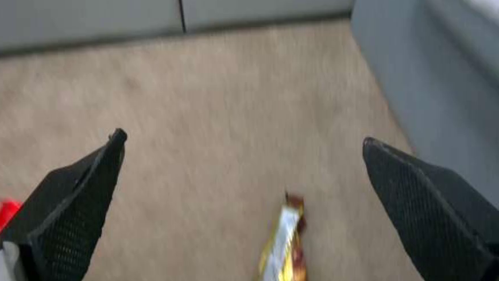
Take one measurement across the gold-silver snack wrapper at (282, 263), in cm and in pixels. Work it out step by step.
True span ≈ 5.9 cm
Edges: (260, 259), (306, 269)
Apparent span = √((306 - 260)² + (269 - 259)²) = 47 px
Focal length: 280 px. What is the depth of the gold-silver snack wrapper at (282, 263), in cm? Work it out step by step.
Distance from the camera = focal length × true span / apparent span = 280 × 5.9 / 47 = 35.1 cm
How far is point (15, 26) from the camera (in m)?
0.64
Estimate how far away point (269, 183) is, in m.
0.44
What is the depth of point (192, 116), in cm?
53.3
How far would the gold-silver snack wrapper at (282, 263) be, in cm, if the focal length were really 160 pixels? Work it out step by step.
Distance from the camera = focal length × true span / apparent span = 160 × 5.9 / 47 = 20.1 cm
